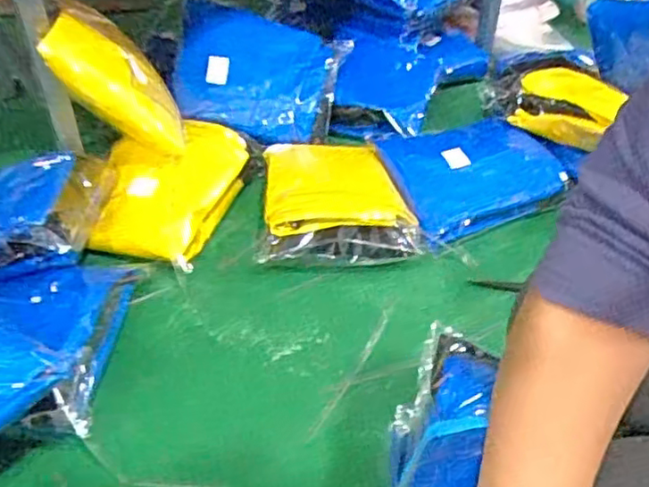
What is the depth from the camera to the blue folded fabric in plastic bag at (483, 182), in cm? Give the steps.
Edges: (404, 199), (545, 146)
Real span across the line of sight ≈ 23.4 cm
Span in pixels = √((545 − 404)² + (199 − 146)²) = 151 px
Focal length ≈ 620 px
Depth = focal length × real span / span in pixels = 620 × 23.4 / 151 = 96.1 cm
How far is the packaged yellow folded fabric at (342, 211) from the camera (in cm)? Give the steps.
Edges: (263, 218), (417, 219)
Real span across the line of sight ≈ 22.4 cm
Span in pixels = √((417 − 263)² + (219 − 218)²) = 154 px
Depth = focal length × real span / span in pixels = 620 × 22.4 / 154 = 90.2 cm
